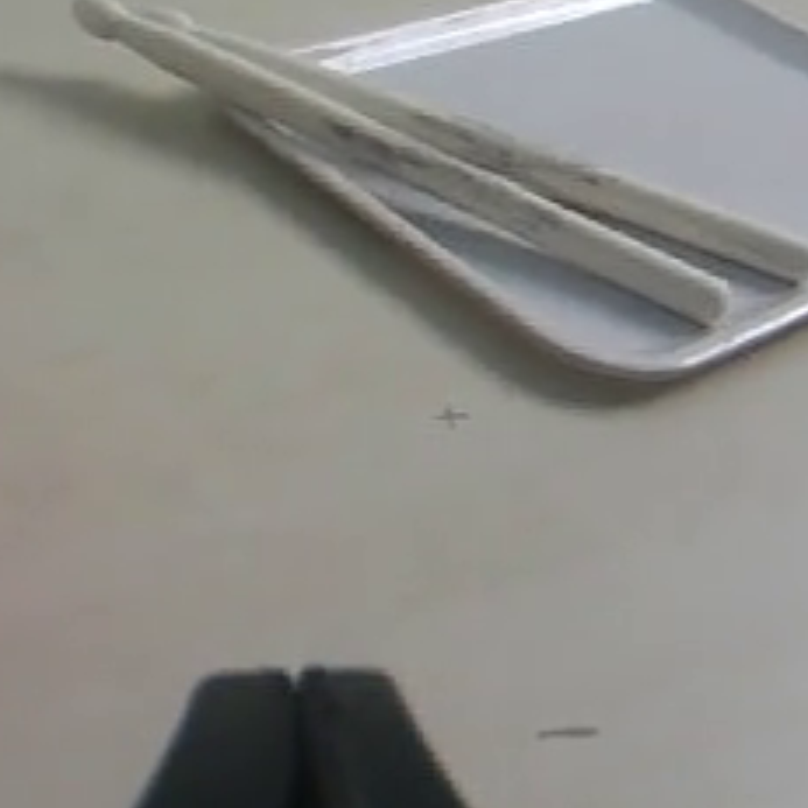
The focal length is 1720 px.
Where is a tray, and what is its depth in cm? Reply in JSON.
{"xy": [652, 75], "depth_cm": 64.2}
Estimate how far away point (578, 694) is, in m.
0.374
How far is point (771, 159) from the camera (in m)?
0.599
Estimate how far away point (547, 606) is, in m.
0.395
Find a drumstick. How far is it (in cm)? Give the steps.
Location: (582, 243)
Opposite edges: (76, 7), (726, 309)
Span in the image = sqrt((726 - 76)^2 + (309 - 7)^2) = 717 px
True span ≈ 22.7 cm
Distance from the camera = focal length * true span / span in the image = 1720 * 22.7 / 717 = 54.5 cm
